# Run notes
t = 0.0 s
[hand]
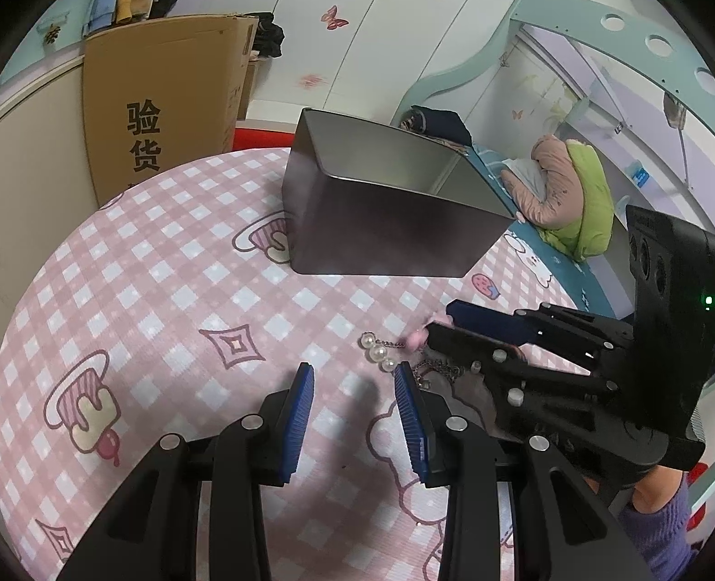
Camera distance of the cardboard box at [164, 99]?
456 mm from the camera.
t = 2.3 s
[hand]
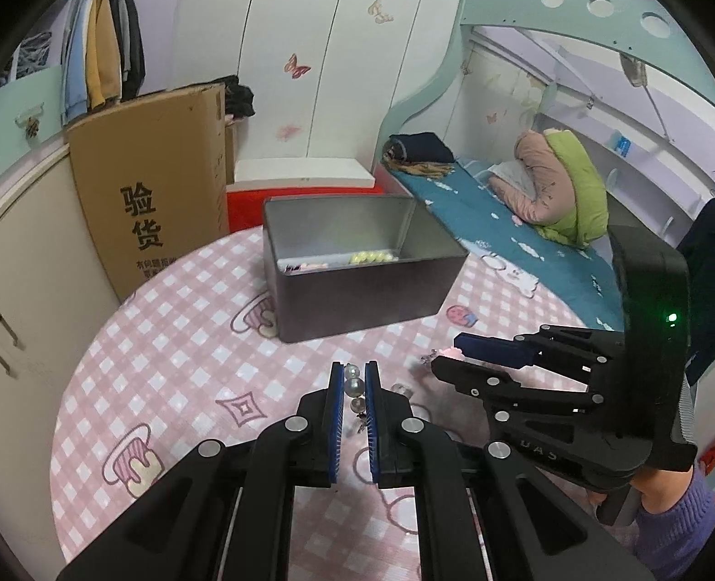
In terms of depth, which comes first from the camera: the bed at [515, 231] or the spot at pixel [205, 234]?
The spot at pixel [205, 234] sits closer.
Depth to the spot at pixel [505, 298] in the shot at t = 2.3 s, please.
The camera is 290 mm from the spot at pixel [505, 298] in the shot at t = 2.3 s.
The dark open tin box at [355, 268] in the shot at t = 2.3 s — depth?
About 171 mm.
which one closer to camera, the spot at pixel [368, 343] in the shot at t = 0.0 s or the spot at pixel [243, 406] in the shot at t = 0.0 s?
Pretty sure it's the spot at pixel [243, 406] in the shot at t = 0.0 s.
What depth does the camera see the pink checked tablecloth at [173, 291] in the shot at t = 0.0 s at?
Looks like 130 mm.
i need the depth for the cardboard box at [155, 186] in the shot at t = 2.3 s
Roughly 588 mm from the viewpoint.
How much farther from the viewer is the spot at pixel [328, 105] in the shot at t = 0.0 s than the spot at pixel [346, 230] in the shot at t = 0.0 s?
The spot at pixel [328, 105] in the shot at t = 0.0 s is farther by 1092 mm.
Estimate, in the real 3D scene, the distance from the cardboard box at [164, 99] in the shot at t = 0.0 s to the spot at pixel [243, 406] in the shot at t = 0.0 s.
Somewhere around 767 mm.
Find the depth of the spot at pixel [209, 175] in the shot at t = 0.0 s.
The depth is 192 mm.
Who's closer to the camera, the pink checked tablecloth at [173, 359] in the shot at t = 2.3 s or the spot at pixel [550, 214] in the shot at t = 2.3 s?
Closer: the pink checked tablecloth at [173, 359] in the shot at t = 2.3 s
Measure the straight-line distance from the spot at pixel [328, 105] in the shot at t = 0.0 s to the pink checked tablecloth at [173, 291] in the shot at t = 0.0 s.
Around 1474 mm, point to point.
